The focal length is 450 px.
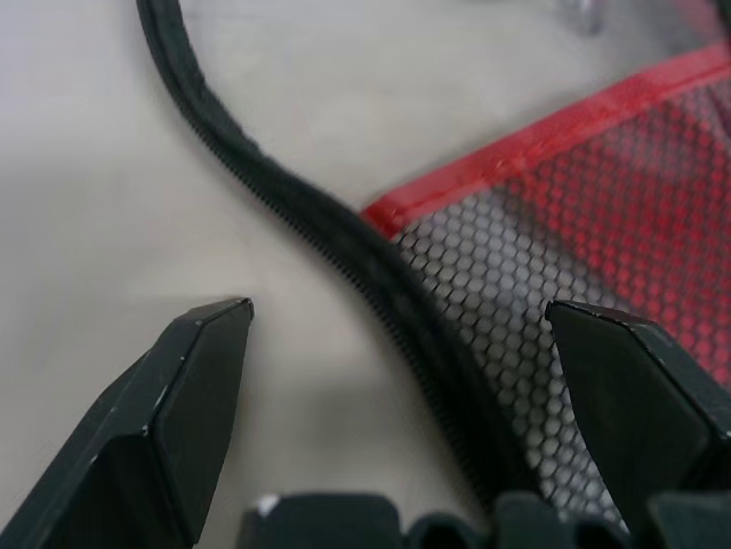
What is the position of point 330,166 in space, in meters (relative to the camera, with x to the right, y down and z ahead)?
(-0.009, -0.029, 0.118)

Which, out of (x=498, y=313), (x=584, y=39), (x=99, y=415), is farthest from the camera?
(x=584, y=39)

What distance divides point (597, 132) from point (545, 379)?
0.076 meters

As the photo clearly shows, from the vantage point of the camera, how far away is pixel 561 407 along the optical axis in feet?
0.308

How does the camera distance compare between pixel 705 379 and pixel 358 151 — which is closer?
pixel 705 379

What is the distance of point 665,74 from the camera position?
0.476ft

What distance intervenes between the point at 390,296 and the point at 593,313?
0.040 meters

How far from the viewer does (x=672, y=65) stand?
5.79 inches

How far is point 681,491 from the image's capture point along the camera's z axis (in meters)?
0.062

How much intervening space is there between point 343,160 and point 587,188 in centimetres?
6.7

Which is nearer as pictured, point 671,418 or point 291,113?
point 671,418

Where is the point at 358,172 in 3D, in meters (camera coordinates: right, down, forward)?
(-0.002, -0.028, 0.119)

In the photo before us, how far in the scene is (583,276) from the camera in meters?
0.111

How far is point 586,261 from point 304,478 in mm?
85

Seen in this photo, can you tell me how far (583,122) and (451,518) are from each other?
0.372ft

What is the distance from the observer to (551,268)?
10.9 cm

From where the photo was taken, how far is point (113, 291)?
0.099m

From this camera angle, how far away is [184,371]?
67 millimetres

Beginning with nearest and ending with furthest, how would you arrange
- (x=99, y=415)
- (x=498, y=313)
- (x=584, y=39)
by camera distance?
(x=99, y=415), (x=498, y=313), (x=584, y=39)

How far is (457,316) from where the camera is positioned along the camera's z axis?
9.8cm

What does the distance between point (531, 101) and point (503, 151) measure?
3.7cm

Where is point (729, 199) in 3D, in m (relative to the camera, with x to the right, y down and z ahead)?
(0.100, -0.021, 0.122)
